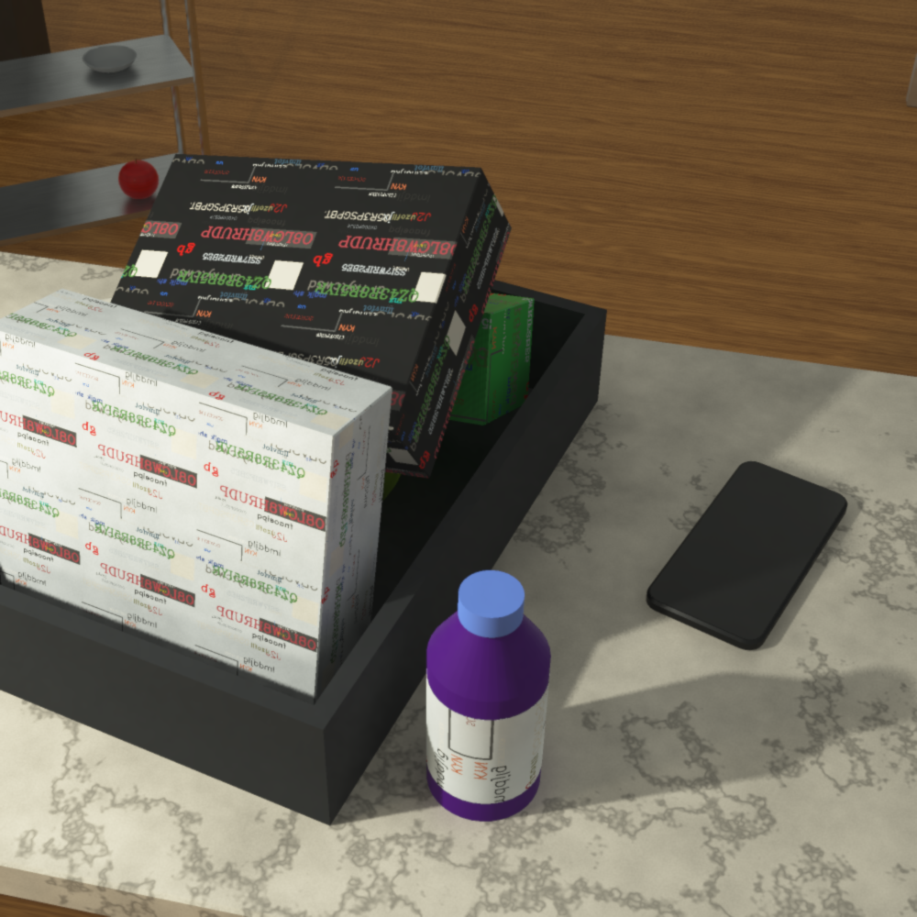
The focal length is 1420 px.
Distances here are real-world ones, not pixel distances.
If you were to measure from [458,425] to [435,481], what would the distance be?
0.191 feet

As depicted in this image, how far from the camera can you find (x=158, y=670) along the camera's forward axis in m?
0.69

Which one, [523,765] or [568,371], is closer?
[523,765]

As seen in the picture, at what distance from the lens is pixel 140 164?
244.6 cm

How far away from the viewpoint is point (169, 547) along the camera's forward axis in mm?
727

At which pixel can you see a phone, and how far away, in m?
(747, 555), 0.845 m

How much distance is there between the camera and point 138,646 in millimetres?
694

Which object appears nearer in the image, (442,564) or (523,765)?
(523,765)

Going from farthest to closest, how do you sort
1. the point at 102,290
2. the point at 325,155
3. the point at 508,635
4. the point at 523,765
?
the point at 325,155 → the point at 102,290 → the point at 523,765 → the point at 508,635

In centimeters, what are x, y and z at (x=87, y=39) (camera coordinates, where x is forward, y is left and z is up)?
(299.6, 78.2, 88.3)

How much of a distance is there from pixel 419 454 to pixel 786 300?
164.5 cm

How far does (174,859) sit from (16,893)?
8.4 centimetres

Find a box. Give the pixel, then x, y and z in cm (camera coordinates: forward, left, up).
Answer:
[190,488], at (70.4, 13.3, -1.5)

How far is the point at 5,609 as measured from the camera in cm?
71.5

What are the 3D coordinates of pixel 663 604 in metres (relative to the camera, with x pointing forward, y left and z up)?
(0.814, -0.117, -0.084)

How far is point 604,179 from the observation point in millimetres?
2583

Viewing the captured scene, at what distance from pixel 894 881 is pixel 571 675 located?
19.6 centimetres

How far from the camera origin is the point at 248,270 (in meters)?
0.81

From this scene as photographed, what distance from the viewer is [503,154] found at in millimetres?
2647
